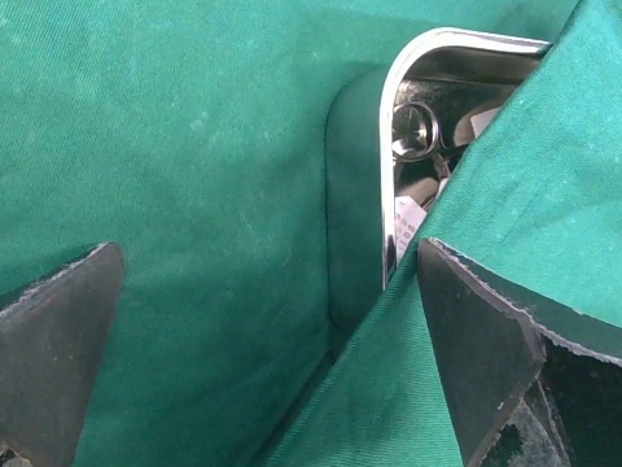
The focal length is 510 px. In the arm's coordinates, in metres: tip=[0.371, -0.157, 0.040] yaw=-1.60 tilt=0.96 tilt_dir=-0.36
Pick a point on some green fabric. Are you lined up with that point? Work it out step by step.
Green fabric: at (575, 197)
Where the gripper would land if lowered straight down: (237, 240)
Offset right in the image ≈ 0.120 m
Offset up in the image ≈ 0.014 m
Image right, in the arm's axes = (cos(yaw), sin(yaw)) = (cos(-1.60), sin(-1.60)) = (-0.029, -1.000)
Image up, in the arm's axes = (-sin(yaw), cos(yaw)) = (1.000, -0.029)
Move = offset right × image right + offset up × image up = 0.120 × (-0.029, -1.000) + 0.014 × (1.000, -0.029) = (0.011, -0.120) m
Target = tip + move = (0.371, -0.157) + (0.011, -0.120) = (0.382, -0.277) m
Length of the move = √(0.011² + (-0.120)²) = 0.121 m
Lined up (within 0.02 m)? 0.121 ≥ 0.02, so no
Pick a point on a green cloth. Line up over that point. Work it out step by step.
Green cloth: at (121, 38)
Where the gripper would land if lowered straight down: (237, 240)
Offset right in the image ≈ -0.040 m
Offset up in the image ≈ 0.064 m
Image right, in the arm's axes = (cos(yaw), sin(yaw)) = (cos(-1.60), sin(-1.60)) = (-0.029, -1.000)
Image up, in the arm's axes = (-sin(yaw), cos(yaw)) = (1.000, -0.029)
Move = offset right × image right + offset up × image up = -0.040 × (-0.029, -1.000) + 0.064 × (1.000, -0.029) = (0.065, 0.038) m
Target = tip + move = (0.371, -0.157) + (0.065, 0.038) = (0.436, -0.119) m
Length of the move = √(0.065² + 0.038²) = 0.075 m
Already lined up (within 0.02 m)? 0.075 ≥ 0.02, so no
